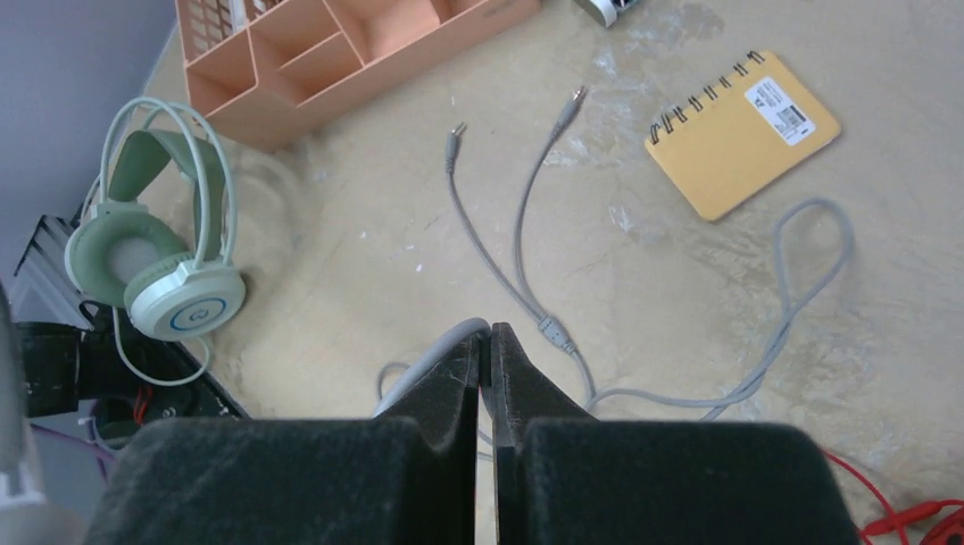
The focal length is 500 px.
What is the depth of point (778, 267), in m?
0.343
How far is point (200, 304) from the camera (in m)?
0.468
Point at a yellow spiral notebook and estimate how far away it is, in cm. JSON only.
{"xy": [724, 142], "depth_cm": 35.4}
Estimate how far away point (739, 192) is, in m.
0.350
